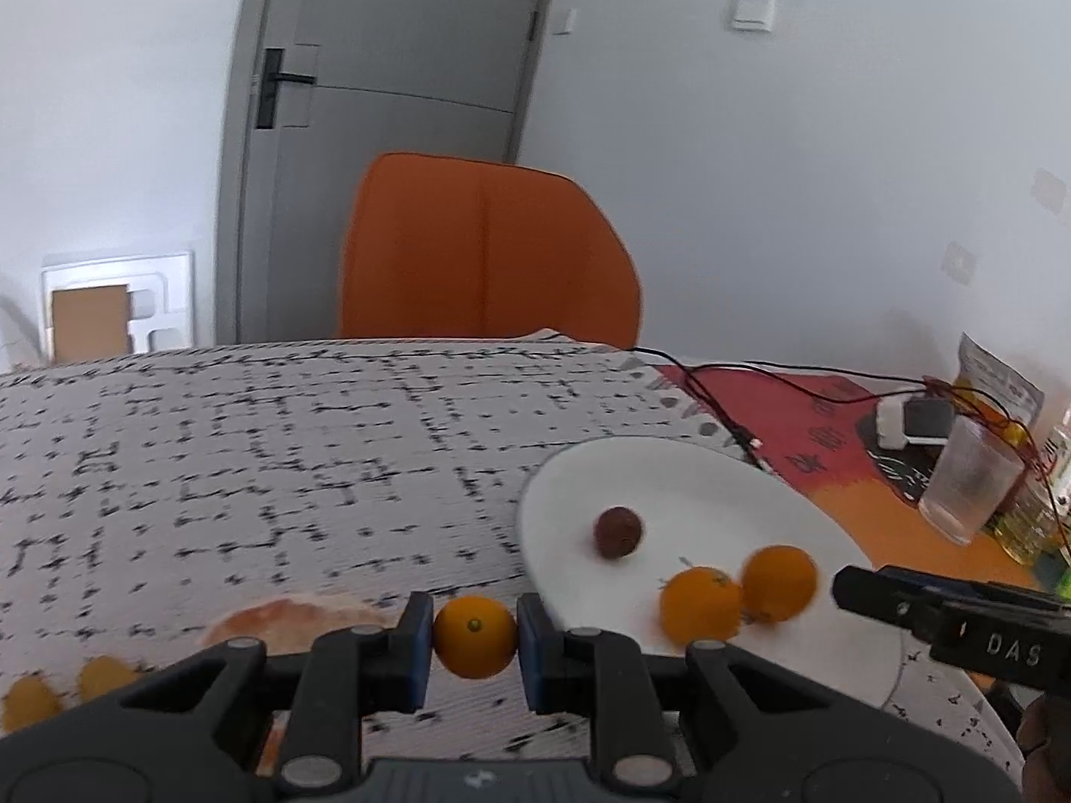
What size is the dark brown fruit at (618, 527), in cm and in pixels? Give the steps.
Actual size ≈ 2.5 cm
Edges: (618, 507), (618, 558)
Size in the image = 558 - 507 = 51 px
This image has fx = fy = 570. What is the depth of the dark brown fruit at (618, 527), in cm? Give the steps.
Distance = focal length × actual size / size in the image = 570 × 2.5 / 51 = 27.9 cm
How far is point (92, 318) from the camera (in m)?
1.231
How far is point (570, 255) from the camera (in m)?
0.785
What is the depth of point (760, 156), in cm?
81.8
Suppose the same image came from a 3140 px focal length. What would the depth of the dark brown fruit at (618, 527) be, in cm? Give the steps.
Distance = focal length × actual size / size in the image = 3140 × 2.5 / 51 = 153.9 cm
